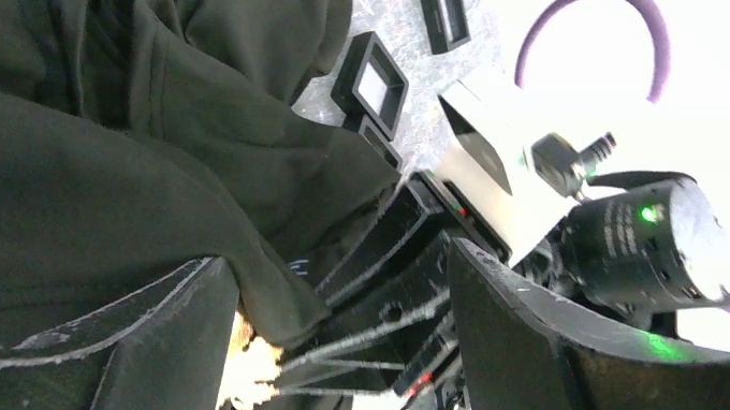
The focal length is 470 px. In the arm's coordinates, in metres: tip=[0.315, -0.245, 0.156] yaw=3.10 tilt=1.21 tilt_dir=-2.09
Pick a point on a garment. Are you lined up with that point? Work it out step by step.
Garment: pixel (106, 155)
Spot straight below the gripper: (169, 244)
Error right in the picture ≈ -0.052 m
Error up in the picture ≈ 0.029 m
Picture right, in the arm's axes = (cos(yaw), sin(yaw)) = (cos(3.10), sin(3.10)) = (-0.999, 0.042)
Picture up, in the arm's axes = (-sin(yaw), cos(yaw)) = (-0.042, -0.999)
Move = error right × picture right + error up × picture up = -0.052 × (-0.999, 0.042) + 0.029 × (-0.042, -0.999) = (0.051, -0.031) m
Goal = tip + move = (0.315, -0.245) + (0.051, -0.031) = (0.366, -0.276) m
Distance to move = √(0.051² + (-0.031)²) = 0.060 m
Lined up (within 0.02 m)? 0.060 ≥ 0.02, so no
